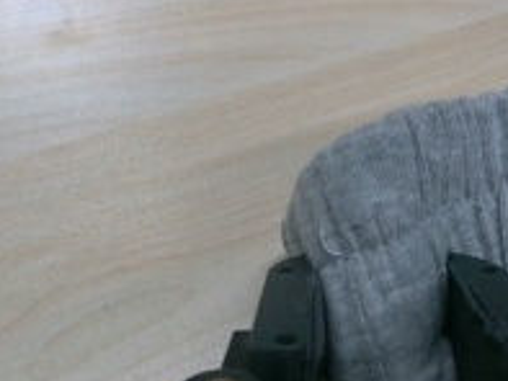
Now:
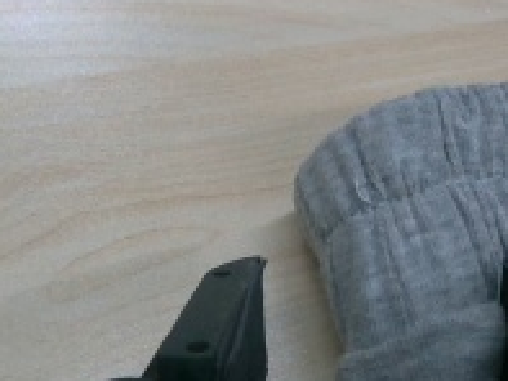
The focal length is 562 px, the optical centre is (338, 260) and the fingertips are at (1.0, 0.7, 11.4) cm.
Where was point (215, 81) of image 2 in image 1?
[180, 133]
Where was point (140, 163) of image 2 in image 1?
[110, 230]
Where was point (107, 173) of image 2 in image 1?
[78, 245]
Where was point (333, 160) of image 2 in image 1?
[304, 204]
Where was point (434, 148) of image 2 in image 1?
[411, 189]
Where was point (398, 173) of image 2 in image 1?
[370, 221]
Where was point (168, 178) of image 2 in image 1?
[139, 242]
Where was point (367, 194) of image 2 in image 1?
[335, 244]
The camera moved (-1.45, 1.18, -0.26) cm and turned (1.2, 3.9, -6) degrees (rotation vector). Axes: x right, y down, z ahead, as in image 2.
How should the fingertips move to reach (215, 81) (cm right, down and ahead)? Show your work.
Match in image 1: (180, 133)
Lens distortion: small
With the camera's turn undone = (180, 133) rotated by (-1.2, -3.9, 6) degrees = (153, 125)
Disparity in x = 153 - 215 = -62 px
Pixels from centre = 153 - 338 = -185 px
Depth = (focal length * move right - pixels from centre * move ahead) / disparity = (562 * (-1.45) - (-185) * (-0.26)) / (-62) = (-814.9 - 48.1) / (-62) = -863 / (-62) = 13.9 cm
Right of the camera = (x - centre x) * depth / focal length = (215 - 338) * 13.9 / 562 = -3.0 cm
Down from the camera = (y - centre y) * depth / focal length = (81 - 260) * 13.9 / 562 = -4.4 cm
Offset = (right, down, depth) - fingertips = (-3.0, -4.4, 13.9) - (1.0, 0.7, 11.4) = (-4.0, -5.1, 2.5) cm
Between the fingers? no
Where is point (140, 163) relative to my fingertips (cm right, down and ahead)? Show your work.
Match in image 1: (110, 230)
Lens distortion: small
With the camera's turn undone = (110, 230) rotated by (-1.2, -3.9, 6) degrees = (68, 215)
Disparity in x = 68 - 140 = -72 px
Pixels from centre = 68 - 338 = -270 px
Depth = (focal length * move right - pixels from centre * move ahead) / disparity = (562 * (-1.45) - (-270) * (-0.26)) / (-72) = (-814.9 - 70.2) / (-72) = -885.1 / (-72) = 12.3 cm
Right of the camera = (x - centre x) * depth / focal length = (140 - 338) * 12.3 / 562 = -4.3 cm
Down from the camera = (y - centre y) * depth / focal length = (163 - 260) * 12.3 / 562 = -2.1 cm
Offset = (right, down, depth) - fingertips = (-4.3, -2.1, 12.3) - (1.0, 0.7, 11.4) = (-5.3, -2.8, 0.9) cm
Between the fingers? no
